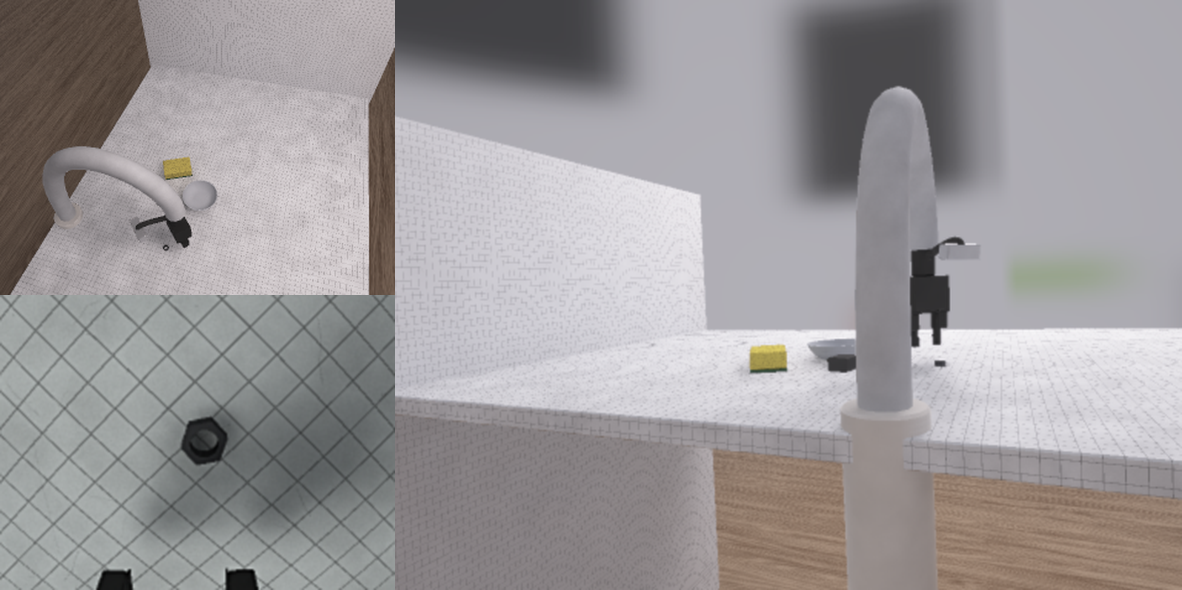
Question: Let me check the distance from point x=350, y=299 to the nut at x=198, y=452. A rough figure will do.
Answer: roughly 85 millimetres

Question: distance camera the nut at x=198, y=452
A rough figure will do.
Answer: roughly 175 millimetres

Question: Distance between point x=231, y=500 and point x=142, y=405 please
A rough figure will do.
Answer: roughly 54 millimetres

Question: How far does the camera sit from point x=142, y=405? A rough figure will do.
Answer: roughly 174 millimetres

Question: distance from point x=35, y=349 to point x=79, y=557? A rough figure will do.
Answer: roughly 95 millimetres

